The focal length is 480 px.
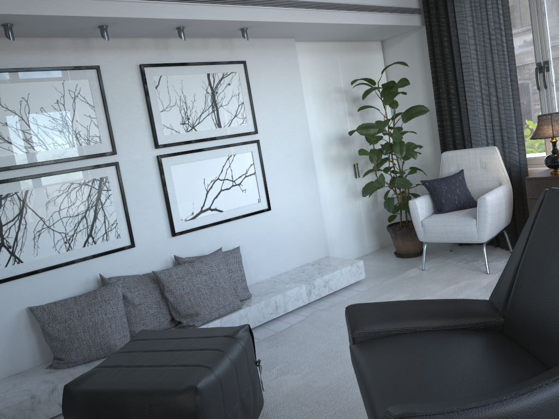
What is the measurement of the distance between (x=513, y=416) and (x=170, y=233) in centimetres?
233

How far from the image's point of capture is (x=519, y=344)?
1572 millimetres

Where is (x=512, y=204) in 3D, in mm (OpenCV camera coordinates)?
(1724, 105, 3582)

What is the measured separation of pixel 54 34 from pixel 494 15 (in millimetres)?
2978

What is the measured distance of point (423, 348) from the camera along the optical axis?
159 centimetres

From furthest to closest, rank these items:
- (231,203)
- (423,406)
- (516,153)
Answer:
(516,153) → (231,203) → (423,406)

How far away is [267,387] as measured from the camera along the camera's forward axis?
225 centimetres

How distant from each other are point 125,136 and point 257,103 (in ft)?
3.35

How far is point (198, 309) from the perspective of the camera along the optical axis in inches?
109

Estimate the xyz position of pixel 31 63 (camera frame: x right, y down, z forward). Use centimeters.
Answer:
(-134, -69, 261)

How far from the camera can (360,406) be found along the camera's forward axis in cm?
196

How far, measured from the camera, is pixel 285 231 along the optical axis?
3639 mm

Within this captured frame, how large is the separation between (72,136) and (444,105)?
284 centimetres

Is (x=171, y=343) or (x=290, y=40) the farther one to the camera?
(x=290, y=40)

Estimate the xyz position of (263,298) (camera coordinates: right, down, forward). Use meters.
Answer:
(-0.10, 0.69, 3.09)

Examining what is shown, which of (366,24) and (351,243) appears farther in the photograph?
(351,243)

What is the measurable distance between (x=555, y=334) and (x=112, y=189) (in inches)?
91.8

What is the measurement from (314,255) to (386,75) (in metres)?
1.91

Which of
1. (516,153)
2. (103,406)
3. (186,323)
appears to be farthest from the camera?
(516,153)

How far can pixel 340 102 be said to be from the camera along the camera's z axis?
4.18 meters

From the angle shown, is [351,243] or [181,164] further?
[351,243]

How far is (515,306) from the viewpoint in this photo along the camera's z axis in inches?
63.2

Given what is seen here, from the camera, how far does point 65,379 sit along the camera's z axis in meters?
2.35
